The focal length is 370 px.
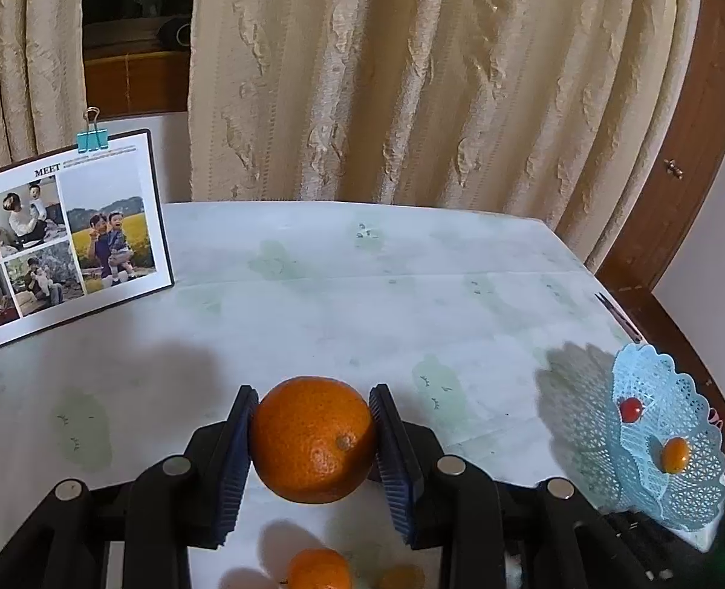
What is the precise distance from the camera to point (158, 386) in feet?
0.764

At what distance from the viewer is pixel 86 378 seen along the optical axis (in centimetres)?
21.6

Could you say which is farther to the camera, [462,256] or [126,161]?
[462,256]

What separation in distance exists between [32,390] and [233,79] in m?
0.514

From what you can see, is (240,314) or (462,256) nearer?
(240,314)

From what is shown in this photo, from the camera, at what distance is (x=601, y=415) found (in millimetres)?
309

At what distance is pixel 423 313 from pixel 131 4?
2.549 ft

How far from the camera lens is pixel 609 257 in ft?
4.732

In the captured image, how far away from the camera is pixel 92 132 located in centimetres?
20.8

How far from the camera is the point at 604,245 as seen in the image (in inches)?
38.09

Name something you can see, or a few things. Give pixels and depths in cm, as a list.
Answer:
- photo board (16, 252): 19.3 cm
- kumquat (401, 579): 16.2 cm
- white tablecloth (378, 294): 36.2 cm

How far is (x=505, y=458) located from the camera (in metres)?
0.256

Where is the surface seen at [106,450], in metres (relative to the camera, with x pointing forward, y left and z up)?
(0.185, 0.164, -0.104)

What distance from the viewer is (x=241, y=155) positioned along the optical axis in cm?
58.6

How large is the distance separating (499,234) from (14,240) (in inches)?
22.83

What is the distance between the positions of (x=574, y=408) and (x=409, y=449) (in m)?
0.309

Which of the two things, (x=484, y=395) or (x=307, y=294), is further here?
(x=307, y=294)

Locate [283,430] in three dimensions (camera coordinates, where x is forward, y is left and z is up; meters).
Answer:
(0.093, 0.020, -0.036)
